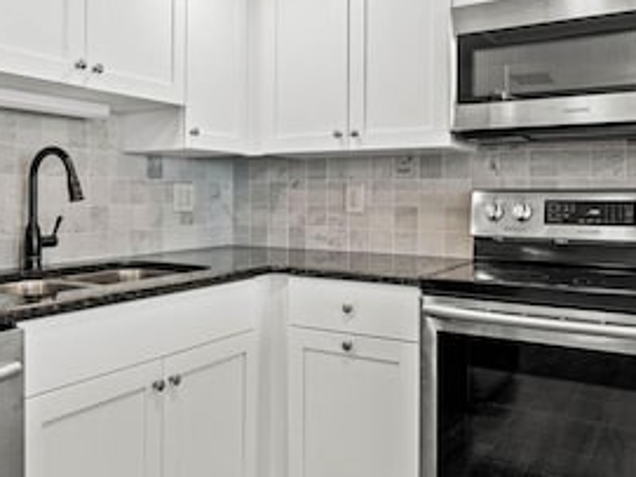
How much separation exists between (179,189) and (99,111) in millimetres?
609

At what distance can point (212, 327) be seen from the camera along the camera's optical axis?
209 cm

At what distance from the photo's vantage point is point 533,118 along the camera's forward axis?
2.23 m

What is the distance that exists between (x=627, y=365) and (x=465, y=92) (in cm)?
100

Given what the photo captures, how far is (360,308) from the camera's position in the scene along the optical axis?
2.24 m

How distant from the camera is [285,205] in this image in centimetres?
306

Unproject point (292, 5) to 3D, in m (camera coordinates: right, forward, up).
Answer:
(-0.11, 2.69, 0.93)

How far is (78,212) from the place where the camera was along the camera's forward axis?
7.85 ft

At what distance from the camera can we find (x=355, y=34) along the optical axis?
256 centimetres

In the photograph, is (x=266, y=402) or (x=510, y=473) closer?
(x=510, y=473)

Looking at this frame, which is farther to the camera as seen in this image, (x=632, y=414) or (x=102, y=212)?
(x=102, y=212)

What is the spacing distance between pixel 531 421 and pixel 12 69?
5.57ft

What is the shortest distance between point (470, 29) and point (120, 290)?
56.6 inches

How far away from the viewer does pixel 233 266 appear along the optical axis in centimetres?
229

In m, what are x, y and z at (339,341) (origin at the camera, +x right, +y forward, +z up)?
(0.06, 2.29, -0.33)

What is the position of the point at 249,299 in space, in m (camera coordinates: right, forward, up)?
(-0.23, 2.27, -0.20)

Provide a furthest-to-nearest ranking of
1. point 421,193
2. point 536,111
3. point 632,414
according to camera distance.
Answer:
point 421,193
point 536,111
point 632,414

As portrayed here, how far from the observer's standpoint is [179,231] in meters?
2.87

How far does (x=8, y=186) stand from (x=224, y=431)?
3.41 ft

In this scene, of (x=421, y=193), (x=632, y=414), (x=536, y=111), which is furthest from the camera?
(x=421, y=193)

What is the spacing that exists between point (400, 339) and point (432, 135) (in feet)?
2.41

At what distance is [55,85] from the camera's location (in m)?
1.97

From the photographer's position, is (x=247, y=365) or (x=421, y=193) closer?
(x=247, y=365)
